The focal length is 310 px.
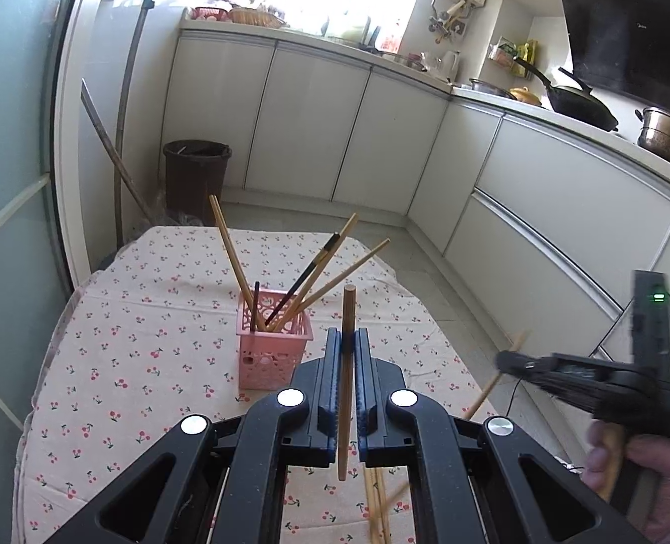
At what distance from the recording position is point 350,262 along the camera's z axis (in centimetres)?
63.7

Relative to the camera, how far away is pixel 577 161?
622 millimetres

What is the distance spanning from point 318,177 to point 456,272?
28.15 inches

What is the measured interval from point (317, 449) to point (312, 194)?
53.63 inches

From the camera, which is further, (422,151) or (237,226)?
(422,151)

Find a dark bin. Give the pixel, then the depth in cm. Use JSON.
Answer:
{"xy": [197, 176], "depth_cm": 92.6}

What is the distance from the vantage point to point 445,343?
510mm

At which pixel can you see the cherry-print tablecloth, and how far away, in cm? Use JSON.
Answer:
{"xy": [148, 345], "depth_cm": 34.4}

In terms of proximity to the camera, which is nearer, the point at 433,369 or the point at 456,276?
the point at 433,369

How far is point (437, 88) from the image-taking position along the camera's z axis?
115.6 cm

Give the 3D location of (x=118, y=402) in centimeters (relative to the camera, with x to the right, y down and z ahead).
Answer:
(-24.7, 14.9, 26.3)

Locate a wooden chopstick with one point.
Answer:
[348, 321]

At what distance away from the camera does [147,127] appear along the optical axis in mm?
867

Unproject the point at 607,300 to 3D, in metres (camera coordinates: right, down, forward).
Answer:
(0.667, 0.078, 0.539)

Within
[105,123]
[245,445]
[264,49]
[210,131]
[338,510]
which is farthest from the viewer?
[210,131]

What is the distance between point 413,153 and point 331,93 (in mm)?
476

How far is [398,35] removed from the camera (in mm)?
1416

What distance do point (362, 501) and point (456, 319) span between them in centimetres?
88.2

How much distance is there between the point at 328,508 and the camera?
0.798 feet

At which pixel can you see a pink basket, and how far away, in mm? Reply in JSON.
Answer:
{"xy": [273, 353], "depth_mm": 311}

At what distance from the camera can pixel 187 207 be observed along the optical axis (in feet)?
3.233
